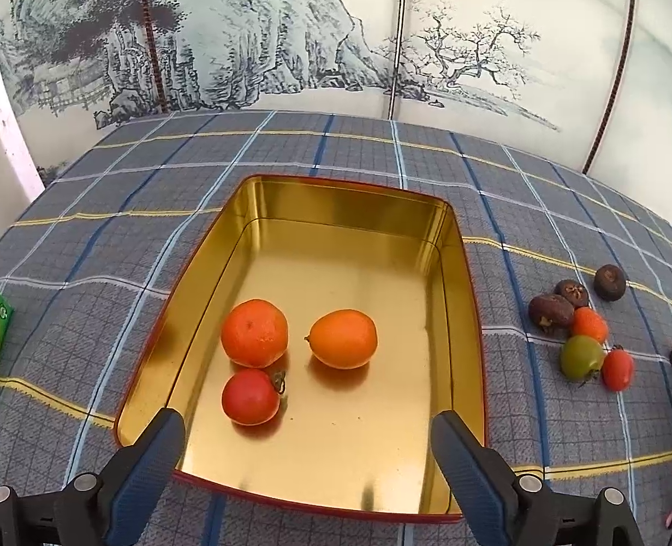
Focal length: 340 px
- the surface at (365, 303) distance to camera: 245 millimetres
- camera depth of the surface at (296, 138): 453 millimetres
- distance between the surface at (404, 445) and the surface at (587, 319): 185 millimetres
